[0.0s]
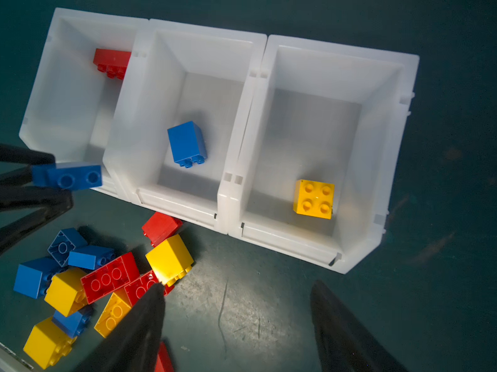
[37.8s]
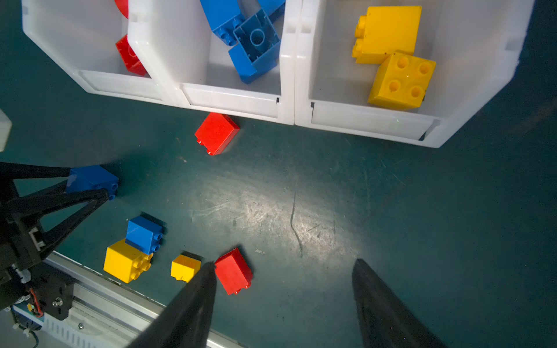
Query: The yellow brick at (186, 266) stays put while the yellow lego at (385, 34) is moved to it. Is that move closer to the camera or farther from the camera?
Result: Farther
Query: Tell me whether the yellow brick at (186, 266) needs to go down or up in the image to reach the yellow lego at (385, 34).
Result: Up
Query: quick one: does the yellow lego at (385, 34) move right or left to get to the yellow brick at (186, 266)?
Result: Left
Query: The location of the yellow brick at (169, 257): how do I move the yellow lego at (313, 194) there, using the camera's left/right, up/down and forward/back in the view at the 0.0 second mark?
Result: 0.15 m to the left; 0.07 m down; 0.03 m forward
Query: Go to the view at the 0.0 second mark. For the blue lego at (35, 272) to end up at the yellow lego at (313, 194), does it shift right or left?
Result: Right
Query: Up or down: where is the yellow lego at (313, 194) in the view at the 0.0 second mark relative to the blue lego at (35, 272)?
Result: Up
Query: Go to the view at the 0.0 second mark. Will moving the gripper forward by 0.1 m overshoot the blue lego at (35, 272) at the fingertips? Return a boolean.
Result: False
